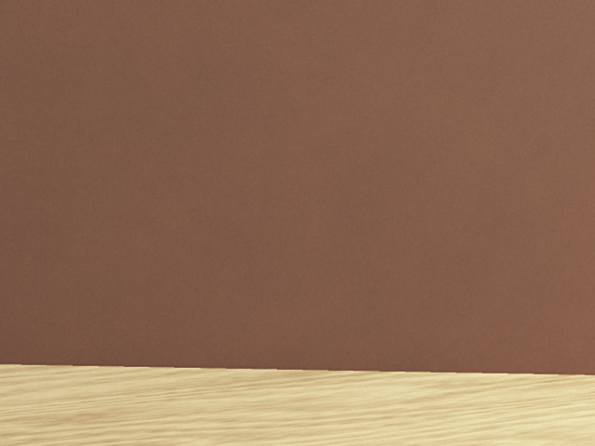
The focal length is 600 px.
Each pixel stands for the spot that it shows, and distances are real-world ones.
distance from the point at (345, 29) to the point at (153, 267) is roughly 13cm
The range from the camera to the point at (82, 191) is 24cm.
The range from the camera to the point at (153, 267) is 27cm.
The estimated depth of the point at (30, 32) from the camera is 20cm.
Looking at the point at (125, 57) and the point at (322, 284), the one further back is the point at (322, 284).
